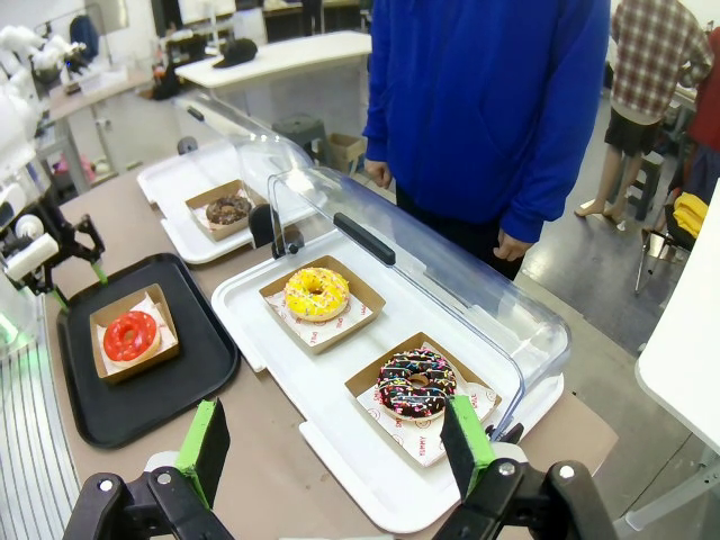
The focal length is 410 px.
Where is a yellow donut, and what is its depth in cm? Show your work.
Pixel: (316, 291)
Edges: (285, 294), (349, 294)
Apparent span = 349 - 285 = 64 px
True span ≈ 9.2 cm
Distance from the camera = focal length · true span / apparent span = 410 · 9.2 / 64 = 58.9 cm
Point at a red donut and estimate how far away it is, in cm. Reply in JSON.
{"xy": [131, 334], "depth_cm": 53.6}
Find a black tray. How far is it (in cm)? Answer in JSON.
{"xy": [114, 413], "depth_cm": 46.8}
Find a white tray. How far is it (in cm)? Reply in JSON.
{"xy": [376, 471], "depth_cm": 42.1}
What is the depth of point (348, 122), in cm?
306.0
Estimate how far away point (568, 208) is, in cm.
209.9
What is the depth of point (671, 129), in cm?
249.4
